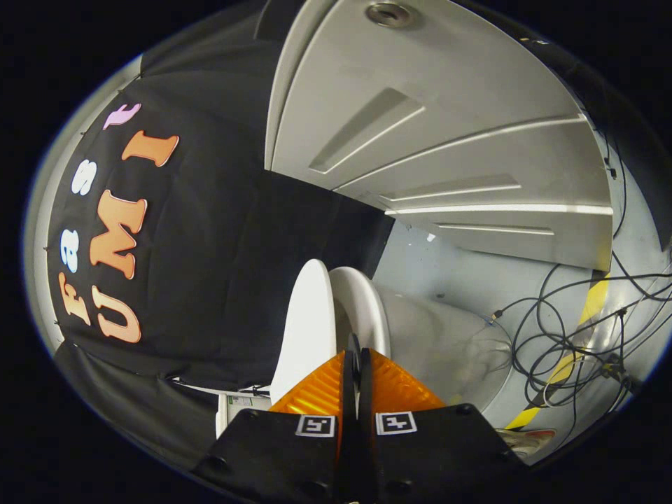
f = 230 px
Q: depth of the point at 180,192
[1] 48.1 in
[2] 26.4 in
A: [2] 26.4 in
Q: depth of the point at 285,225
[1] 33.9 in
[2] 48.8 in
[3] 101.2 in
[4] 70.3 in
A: [1] 33.9 in
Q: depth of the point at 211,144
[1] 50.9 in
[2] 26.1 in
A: [2] 26.1 in
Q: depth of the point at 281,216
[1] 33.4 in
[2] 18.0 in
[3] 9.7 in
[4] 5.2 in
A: [1] 33.4 in
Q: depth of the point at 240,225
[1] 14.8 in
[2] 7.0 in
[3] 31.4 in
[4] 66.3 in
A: [3] 31.4 in
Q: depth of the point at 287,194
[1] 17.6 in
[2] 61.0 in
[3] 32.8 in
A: [3] 32.8 in
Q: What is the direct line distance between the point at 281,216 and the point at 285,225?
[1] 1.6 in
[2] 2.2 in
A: [1] 1.6 in
